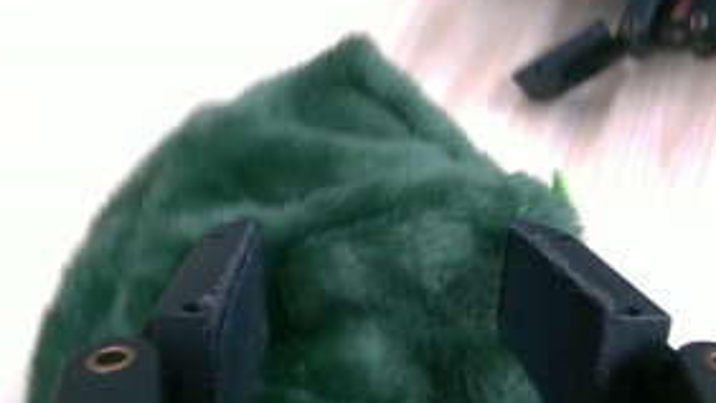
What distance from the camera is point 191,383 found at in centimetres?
7.1

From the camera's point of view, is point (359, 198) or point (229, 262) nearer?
point (229, 262)

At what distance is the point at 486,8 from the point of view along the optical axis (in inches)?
11.37

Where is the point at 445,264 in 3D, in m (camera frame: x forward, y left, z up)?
(0.114, -0.018, -0.013)

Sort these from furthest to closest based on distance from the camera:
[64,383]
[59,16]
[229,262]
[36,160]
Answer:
[59,16] > [36,160] > [229,262] > [64,383]

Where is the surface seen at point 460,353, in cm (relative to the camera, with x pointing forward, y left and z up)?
(11.1, -2.1, -3.1)

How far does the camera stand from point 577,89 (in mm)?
263

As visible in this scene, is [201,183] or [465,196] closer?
[465,196]

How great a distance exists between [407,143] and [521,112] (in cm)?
12.5

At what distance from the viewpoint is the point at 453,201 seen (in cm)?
12.0

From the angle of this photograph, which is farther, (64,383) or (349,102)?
(349,102)

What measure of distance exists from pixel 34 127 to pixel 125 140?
1.54 inches

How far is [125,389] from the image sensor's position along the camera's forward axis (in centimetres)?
6.0

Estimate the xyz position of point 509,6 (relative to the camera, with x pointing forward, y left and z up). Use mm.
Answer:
(291, -77, 100)

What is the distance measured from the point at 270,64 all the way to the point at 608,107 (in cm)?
15.6

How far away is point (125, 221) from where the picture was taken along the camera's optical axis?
0.553ft

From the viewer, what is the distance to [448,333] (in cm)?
11.2

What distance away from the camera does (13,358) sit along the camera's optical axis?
0.573 ft

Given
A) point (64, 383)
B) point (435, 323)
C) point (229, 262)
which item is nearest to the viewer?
point (64, 383)

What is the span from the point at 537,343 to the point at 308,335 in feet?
0.15

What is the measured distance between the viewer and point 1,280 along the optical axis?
0.19 metres

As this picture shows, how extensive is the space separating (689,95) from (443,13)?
0.12 m
